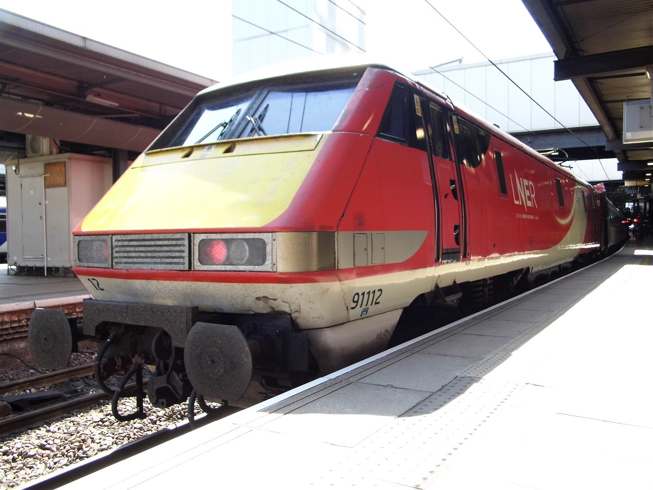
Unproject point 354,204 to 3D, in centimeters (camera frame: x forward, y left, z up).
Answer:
(353, -18, 26)

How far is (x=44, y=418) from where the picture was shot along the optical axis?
511 centimetres

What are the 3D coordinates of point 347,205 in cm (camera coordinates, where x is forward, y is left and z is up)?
(347, -13, 25)

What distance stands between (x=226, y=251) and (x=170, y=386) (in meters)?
1.05

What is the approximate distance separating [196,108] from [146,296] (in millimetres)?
1938

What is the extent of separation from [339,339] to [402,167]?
139cm

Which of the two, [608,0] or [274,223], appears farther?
[608,0]

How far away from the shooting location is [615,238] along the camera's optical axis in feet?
88.6

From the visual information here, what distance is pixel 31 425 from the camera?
5.00 metres

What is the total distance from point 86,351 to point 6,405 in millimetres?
2531

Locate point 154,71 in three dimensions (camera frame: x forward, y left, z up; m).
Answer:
(9.43, 2.93, 2.96)

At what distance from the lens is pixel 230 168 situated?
3752 millimetres

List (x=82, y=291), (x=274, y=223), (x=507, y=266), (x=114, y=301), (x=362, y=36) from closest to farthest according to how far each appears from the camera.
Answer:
1. (x=274, y=223)
2. (x=114, y=301)
3. (x=507, y=266)
4. (x=82, y=291)
5. (x=362, y=36)

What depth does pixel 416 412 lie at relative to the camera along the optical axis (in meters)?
3.01

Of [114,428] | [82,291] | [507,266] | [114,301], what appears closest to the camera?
[114,301]

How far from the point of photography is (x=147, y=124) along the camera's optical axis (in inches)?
490

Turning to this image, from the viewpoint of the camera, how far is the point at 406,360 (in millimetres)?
4090

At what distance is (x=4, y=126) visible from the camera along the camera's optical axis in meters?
9.55

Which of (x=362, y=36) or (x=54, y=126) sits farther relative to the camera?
(x=362, y=36)

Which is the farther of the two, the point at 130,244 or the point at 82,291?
the point at 82,291

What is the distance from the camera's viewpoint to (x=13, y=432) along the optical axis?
487 cm

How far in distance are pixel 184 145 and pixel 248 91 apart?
0.72 meters

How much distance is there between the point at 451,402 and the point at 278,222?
4.69ft
